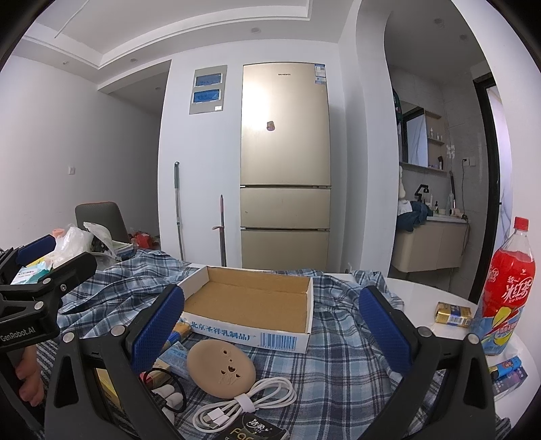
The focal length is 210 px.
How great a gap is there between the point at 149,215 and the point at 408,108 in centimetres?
408.8

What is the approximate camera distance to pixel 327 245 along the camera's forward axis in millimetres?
1203

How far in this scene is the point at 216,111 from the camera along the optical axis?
159.5 cm

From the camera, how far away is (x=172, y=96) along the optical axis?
1.588 meters

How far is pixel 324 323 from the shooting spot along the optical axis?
318 millimetres

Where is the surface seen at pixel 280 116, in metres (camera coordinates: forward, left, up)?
(1.094, -0.062, 0.637)

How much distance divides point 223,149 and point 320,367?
1.720 m

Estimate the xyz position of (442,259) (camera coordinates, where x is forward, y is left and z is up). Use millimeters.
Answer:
(1205, -1365, -261)

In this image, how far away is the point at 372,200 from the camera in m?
1.210

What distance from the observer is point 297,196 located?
1169 mm

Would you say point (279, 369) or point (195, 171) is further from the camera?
point (195, 171)

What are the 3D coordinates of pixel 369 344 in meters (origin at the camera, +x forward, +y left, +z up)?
(0.250, -0.150, -0.177)

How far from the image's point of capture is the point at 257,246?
1.242m

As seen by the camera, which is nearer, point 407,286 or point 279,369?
point 279,369

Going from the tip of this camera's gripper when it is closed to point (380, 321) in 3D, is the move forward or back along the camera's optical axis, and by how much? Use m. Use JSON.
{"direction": "back", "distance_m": 0.051}

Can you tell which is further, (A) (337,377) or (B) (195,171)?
(B) (195,171)

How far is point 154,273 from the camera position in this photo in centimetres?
44.9

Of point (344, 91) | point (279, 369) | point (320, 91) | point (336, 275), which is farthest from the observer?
point (344, 91)

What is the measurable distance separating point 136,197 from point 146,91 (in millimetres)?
1732

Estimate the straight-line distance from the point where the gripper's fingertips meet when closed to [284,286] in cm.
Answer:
31.3

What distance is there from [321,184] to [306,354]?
101.9cm

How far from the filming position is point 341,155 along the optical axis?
1600mm

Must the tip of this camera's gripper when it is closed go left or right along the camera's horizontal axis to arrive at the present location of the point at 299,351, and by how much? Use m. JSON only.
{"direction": "right", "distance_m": 0.040}

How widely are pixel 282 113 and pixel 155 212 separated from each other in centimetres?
327.5

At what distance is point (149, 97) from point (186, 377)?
361.4cm

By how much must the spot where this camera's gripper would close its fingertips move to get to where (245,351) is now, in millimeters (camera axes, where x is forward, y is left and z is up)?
(123, 35, -139)

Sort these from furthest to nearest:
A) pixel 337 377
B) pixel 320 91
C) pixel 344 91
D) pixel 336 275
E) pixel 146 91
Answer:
pixel 146 91
pixel 344 91
pixel 320 91
pixel 336 275
pixel 337 377
